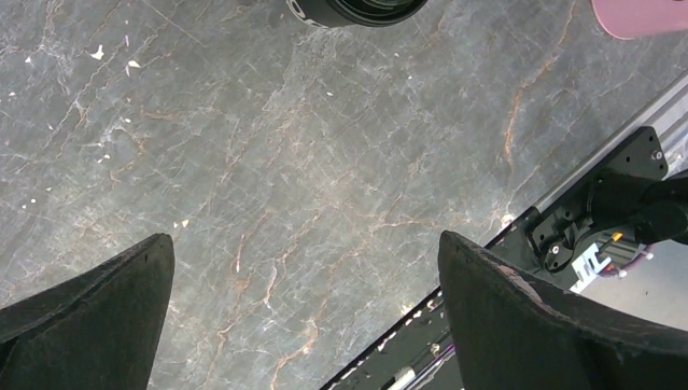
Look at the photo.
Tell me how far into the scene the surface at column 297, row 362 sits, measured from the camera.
44 centimeters.

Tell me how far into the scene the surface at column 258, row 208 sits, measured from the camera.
39 centimeters.

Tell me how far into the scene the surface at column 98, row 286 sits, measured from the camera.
9 centimeters.

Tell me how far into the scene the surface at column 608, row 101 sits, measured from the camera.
53 centimeters.

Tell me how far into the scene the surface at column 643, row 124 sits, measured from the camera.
56 centimeters.

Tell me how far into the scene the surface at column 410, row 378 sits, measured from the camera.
49 centimeters.

